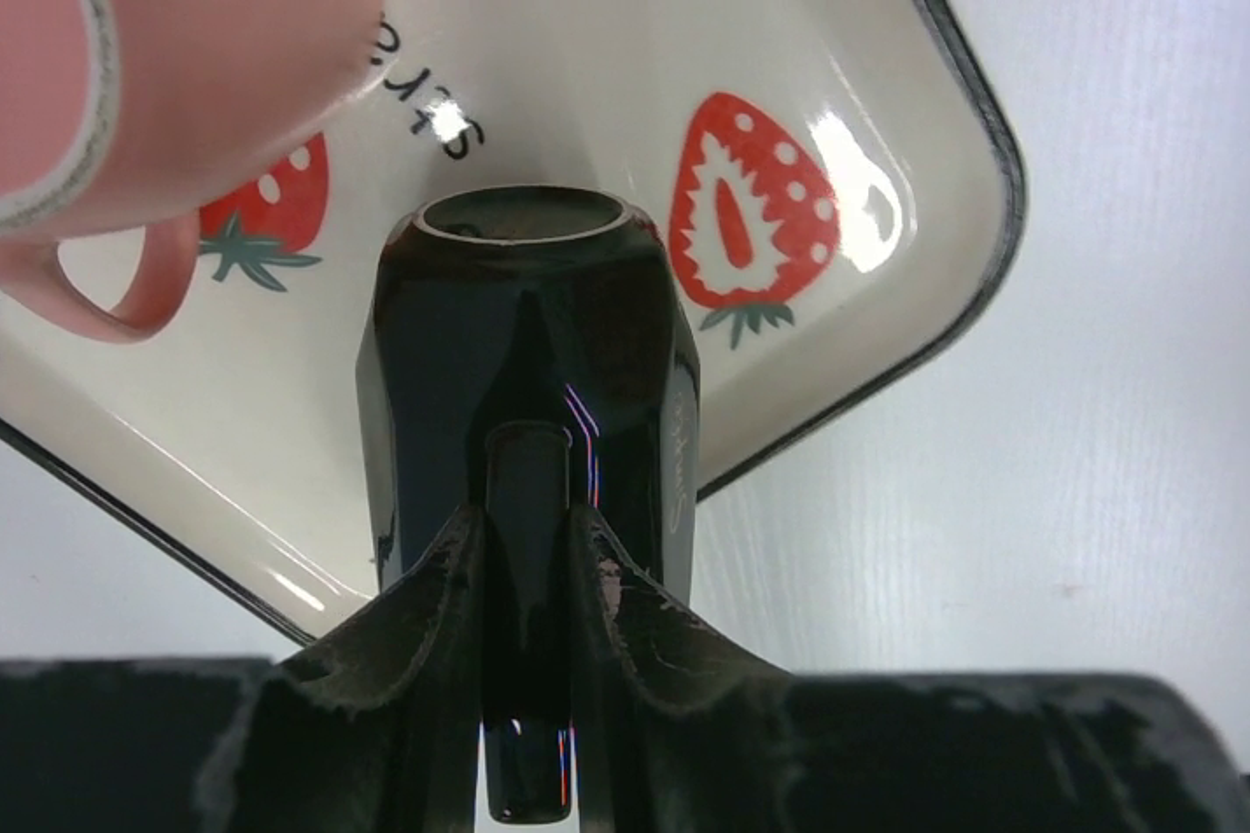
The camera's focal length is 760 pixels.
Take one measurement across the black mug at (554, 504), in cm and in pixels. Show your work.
Physical size: about 7.4 cm
Edges: (370, 504), (694, 504)
Size in pixels = 694 - 370 = 324 px
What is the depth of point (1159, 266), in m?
0.212
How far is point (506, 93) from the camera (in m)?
0.187
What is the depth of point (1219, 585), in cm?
27.8
